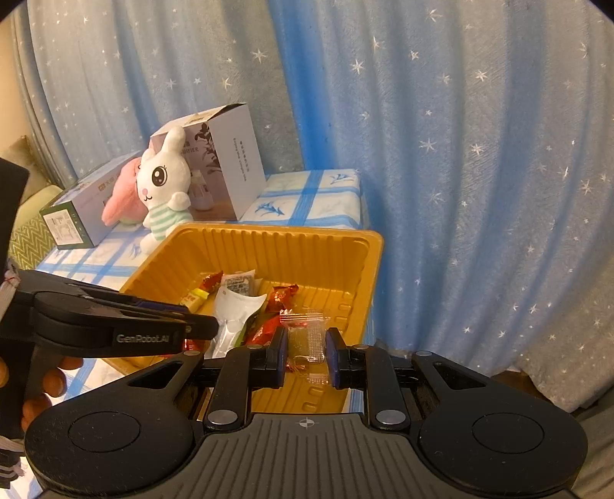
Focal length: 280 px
1. Guess how far the spot at pixel [172, 76] is from the lens.
(1) 4717 millimeters (2) 2353 millimeters (3) 586 millimeters (4) 1174 millimeters
3
2. what is distance of the spot at pixel [482, 123] to the camera
(1) 583 millimeters (2) 363 millimeters
2
3. camera to the spot at pixel [276, 320] distance pls
(1) 164 millimeters (2) 267 millimeters
2
4. Which lies at the greater depth: the spot at pixel [146, 187] or the spot at pixel [221, 77]?
(1) the spot at pixel [221, 77] (2) the spot at pixel [146, 187]
1
5. How much is the distance from the spot at pixel [482, 123] to the spot at pixel [221, 77]?
(1) 256 millimeters (2) 503 millimeters (3) 130 millimeters (4) 989 millimeters
2
6. Estimate how far from the lens the spot at pixel [499, 260] is.
(1) 1313 millimeters (2) 856 millimeters (3) 558 millimeters (4) 2014 millimeters
3
7. How far off is the spot at pixel [124, 67] from whoever took this picture?
(1) 1272 millimeters (2) 596 millimeters
2
8. Let me check the distance from the spot at pixel [146, 187] to the spot at pixel [172, 76].
(1) 114 millimeters (2) 226 millimeters (3) 447 millimeters (4) 58 millimeters
3
